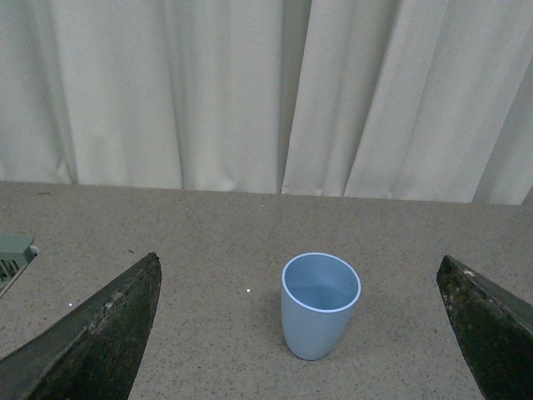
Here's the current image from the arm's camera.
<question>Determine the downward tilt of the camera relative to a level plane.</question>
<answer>33 deg</answer>
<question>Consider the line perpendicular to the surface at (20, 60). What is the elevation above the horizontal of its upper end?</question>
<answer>2 deg</answer>
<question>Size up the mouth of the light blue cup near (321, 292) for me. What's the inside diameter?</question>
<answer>2.9 in</answer>
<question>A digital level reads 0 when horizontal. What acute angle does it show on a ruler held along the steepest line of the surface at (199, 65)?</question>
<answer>90 deg</answer>
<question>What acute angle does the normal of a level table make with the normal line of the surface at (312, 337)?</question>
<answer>81 deg</answer>
